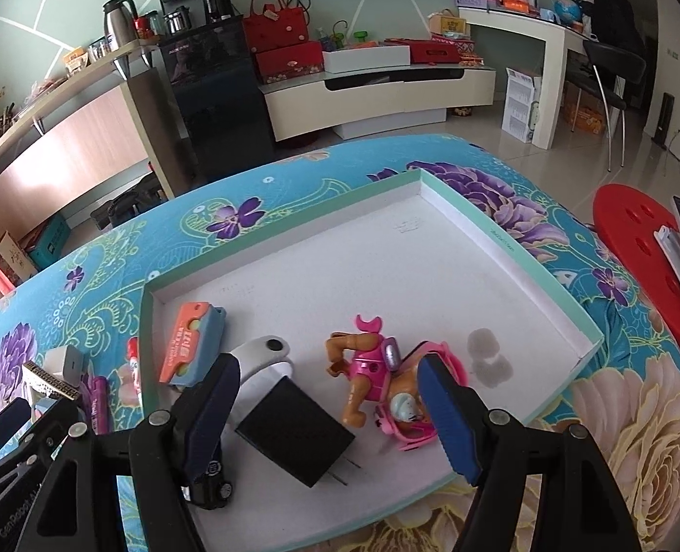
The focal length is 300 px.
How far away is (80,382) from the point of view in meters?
0.20

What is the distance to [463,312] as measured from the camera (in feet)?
0.67

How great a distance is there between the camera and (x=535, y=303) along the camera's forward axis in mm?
197

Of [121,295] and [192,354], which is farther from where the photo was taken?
[121,295]

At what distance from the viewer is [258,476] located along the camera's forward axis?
5.79 inches

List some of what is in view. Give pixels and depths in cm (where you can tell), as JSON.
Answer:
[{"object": "black charger", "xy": [293, 438], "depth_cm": 13.4}, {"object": "white tray", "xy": [524, 257], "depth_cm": 19.9}, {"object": "pink toy dog", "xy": [368, 374], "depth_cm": 14.5}, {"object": "black toy car", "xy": [211, 481], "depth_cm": 12.9}, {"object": "orange box", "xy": [186, 349], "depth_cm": 18.8}, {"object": "red stool", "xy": [635, 247]}]

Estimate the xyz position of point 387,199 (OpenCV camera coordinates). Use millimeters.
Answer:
(47, -75, 286)

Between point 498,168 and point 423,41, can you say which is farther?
point 423,41

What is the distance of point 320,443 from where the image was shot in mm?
134

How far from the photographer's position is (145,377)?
0.566 ft

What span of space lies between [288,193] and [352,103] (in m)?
1.09

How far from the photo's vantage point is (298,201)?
313 millimetres

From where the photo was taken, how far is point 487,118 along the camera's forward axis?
152.8 cm

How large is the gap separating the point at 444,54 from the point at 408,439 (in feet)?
5.74

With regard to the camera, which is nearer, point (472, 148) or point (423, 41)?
point (472, 148)

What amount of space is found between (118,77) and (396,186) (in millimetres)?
1547

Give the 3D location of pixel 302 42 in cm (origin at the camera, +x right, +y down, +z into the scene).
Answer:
(-15.8, -106.8, 105.1)

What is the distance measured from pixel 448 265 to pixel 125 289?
321 mm
